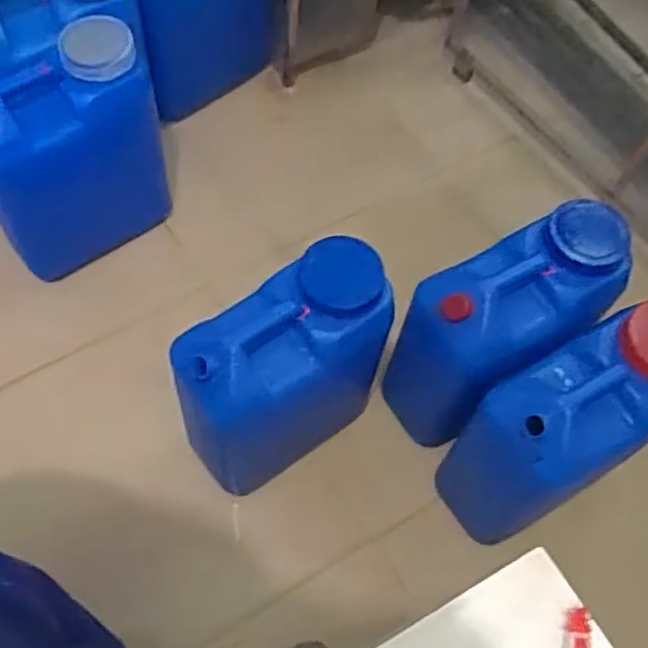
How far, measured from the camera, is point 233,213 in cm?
160.3

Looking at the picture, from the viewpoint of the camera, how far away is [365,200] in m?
1.667

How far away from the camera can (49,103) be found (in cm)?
121.5

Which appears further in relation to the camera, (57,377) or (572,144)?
(572,144)

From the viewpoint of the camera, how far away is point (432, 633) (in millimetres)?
386

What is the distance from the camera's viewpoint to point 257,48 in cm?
168.9

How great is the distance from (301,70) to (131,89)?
0.664 m

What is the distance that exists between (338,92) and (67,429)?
0.986 m

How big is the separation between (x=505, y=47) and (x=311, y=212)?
633 mm

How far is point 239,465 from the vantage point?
47.83 inches

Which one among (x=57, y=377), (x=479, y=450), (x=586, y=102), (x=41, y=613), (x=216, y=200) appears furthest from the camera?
(x=586, y=102)

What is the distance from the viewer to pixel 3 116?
1174mm

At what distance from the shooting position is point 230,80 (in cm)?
170.6

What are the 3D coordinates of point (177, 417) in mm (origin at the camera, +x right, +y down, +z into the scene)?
(-272, 174, 1353)

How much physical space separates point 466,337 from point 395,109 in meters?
0.863

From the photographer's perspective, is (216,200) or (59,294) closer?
(59,294)

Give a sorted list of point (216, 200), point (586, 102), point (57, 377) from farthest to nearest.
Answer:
point (586, 102), point (216, 200), point (57, 377)

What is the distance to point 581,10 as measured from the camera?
5.589 ft

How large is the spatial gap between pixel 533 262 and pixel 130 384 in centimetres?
75.2

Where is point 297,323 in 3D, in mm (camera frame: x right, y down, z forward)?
(-37, 0, 1022)

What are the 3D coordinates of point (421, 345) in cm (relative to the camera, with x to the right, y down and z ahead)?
(14.4, 3.3, 111.1)

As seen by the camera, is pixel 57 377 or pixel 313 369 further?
pixel 57 377

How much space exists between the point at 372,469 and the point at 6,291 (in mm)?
839
